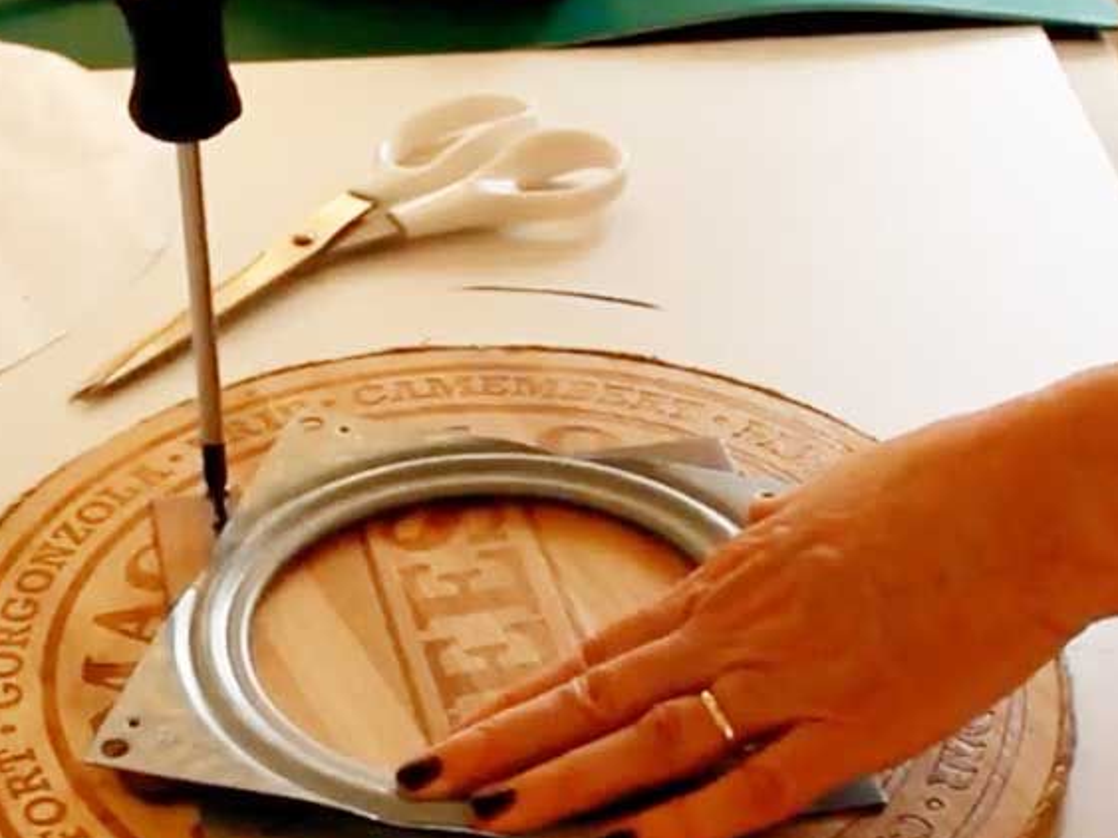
How far should the jaws open to grab the galvanized metal ring at pixel (346, 507) (metres)? Just the number. 0.120
If you stretched a string from the galvanized metal ring at pixel (346, 507) straight to the metal screwdriver shaft at pixel (201, 328), how long would it be (metres)? Just the number. 0.058
Who's closer to the camera, the galvanized metal ring at pixel (346, 507) or the scissors? galvanized metal ring
What's the biggest dimension of the metal screwdriver shaft at pixel (201, 328) (metres)? Just the number. 0.094
At what distance from the camera does the metal screwdriver shaft at pixel (201, 328) appear (metres)? Just the number. 0.815
